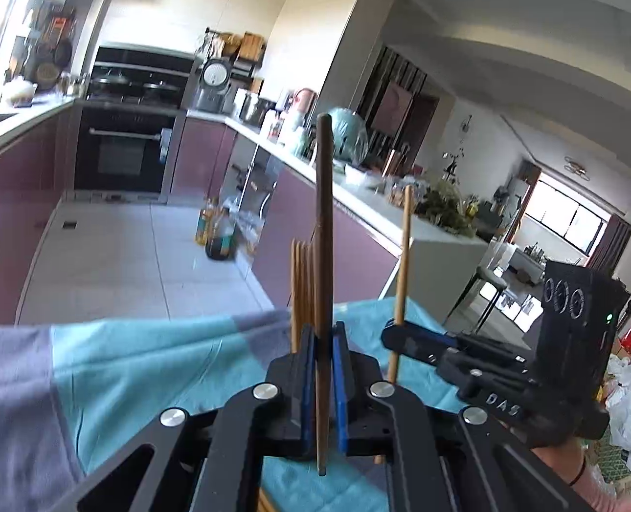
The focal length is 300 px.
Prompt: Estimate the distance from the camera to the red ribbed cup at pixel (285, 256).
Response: No red ribbed cup in view, so I can't say.

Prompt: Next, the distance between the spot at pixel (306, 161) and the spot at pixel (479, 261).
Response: 0.88 meters

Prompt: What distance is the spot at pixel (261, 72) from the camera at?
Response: 2.40 meters

